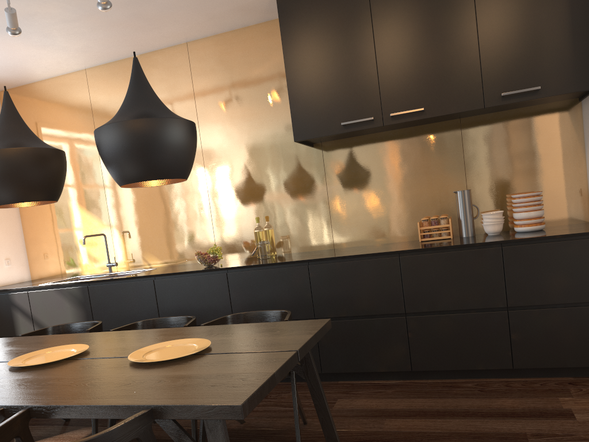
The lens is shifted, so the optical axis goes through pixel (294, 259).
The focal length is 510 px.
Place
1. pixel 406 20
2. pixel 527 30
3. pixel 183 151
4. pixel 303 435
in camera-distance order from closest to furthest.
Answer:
pixel 183 151 → pixel 303 435 → pixel 527 30 → pixel 406 20

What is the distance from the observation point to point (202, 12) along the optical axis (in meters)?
3.81

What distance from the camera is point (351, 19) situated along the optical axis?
11.4 ft

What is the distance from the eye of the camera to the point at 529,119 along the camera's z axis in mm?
3634

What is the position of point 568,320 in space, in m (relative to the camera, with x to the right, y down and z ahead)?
(1.66, 0.37, 3.07)

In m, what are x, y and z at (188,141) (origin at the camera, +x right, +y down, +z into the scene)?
(-0.43, -0.47, 2.05)

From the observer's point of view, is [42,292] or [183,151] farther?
[42,292]

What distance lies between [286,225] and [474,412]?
215cm

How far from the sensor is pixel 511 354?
10.6 feet

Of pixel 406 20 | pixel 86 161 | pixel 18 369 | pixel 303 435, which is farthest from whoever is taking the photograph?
pixel 86 161

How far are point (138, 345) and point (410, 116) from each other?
2.28 meters

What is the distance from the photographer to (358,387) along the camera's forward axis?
3.43 metres

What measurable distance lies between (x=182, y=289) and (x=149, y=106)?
205cm

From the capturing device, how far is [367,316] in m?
3.47

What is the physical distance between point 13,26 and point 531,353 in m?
3.75

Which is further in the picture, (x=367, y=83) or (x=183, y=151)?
(x=367, y=83)

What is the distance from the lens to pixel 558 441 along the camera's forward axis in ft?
7.81

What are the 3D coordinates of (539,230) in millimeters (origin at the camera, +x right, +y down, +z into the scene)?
(1674, -196, 3471)

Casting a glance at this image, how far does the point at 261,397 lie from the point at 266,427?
4.76ft

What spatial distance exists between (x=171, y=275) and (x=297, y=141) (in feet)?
4.58

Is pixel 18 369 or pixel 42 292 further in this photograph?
pixel 42 292

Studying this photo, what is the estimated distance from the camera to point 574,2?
3059mm

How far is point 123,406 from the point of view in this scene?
161 centimetres
